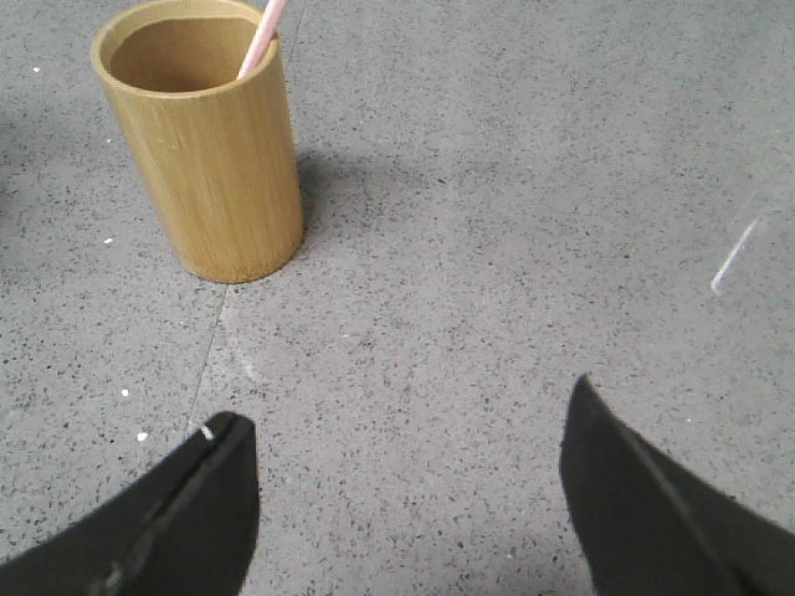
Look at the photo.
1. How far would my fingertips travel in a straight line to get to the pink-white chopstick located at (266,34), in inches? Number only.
8.7
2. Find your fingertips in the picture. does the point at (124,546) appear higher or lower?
lower
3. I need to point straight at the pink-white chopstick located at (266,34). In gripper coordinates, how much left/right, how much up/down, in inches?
2.4 to the left and 3.1 up
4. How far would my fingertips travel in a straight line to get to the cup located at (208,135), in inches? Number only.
7.8
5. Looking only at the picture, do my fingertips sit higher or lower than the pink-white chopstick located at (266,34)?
lower
